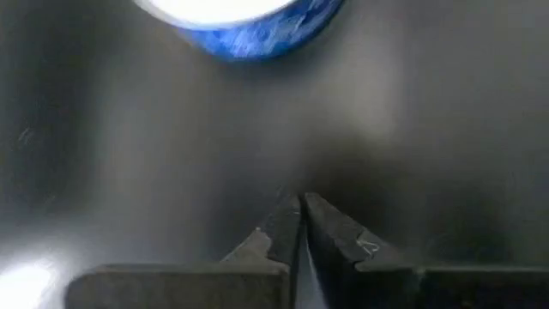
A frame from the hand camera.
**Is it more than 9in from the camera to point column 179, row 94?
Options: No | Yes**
No

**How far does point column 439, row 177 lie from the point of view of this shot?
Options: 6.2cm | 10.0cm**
10.0cm

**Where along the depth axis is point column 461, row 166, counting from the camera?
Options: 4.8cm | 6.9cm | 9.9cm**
9.9cm

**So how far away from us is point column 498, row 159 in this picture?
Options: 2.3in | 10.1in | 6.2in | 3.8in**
3.8in

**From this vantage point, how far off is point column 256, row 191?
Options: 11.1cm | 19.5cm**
11.1cm

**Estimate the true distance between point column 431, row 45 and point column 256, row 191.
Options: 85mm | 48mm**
85mm

